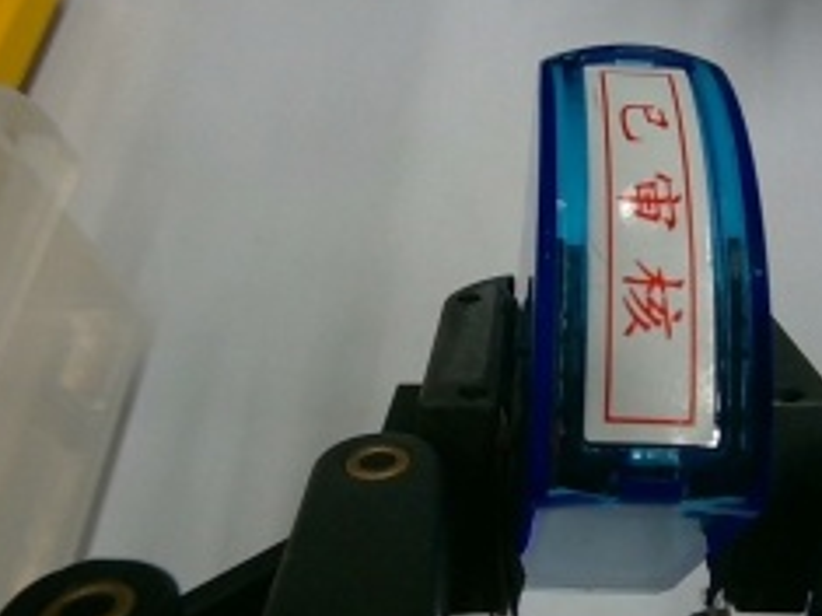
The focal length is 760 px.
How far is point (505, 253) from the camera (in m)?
0.234
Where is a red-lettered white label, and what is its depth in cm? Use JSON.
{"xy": [652, 274], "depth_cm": 7.3}
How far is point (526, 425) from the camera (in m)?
0.074
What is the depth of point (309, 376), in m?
0.214
